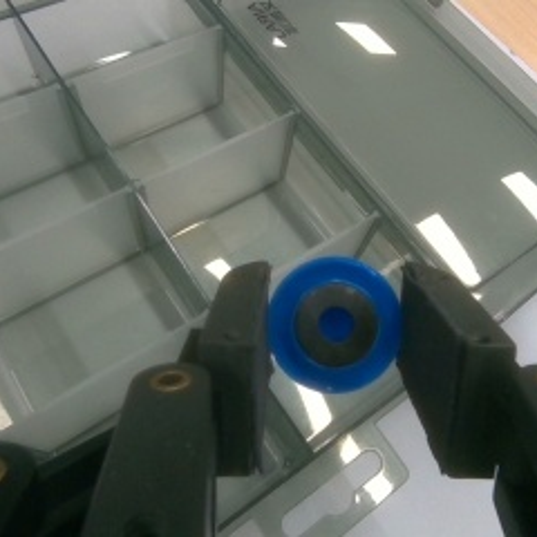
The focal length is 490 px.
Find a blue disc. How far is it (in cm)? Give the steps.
Pixel: (325, 274)
Edges: (334, 258), (334, 392)
Size in pixels = 392 - 258 = 134 px
Actual size: about 2.5 cm
Distance from the camera = focal length * actual size / size in pixels = 490 * 2.5 / 134 = 9.1 cm
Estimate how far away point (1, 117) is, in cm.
15.7
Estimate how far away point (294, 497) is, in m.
0.137
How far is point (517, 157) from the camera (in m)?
0.229
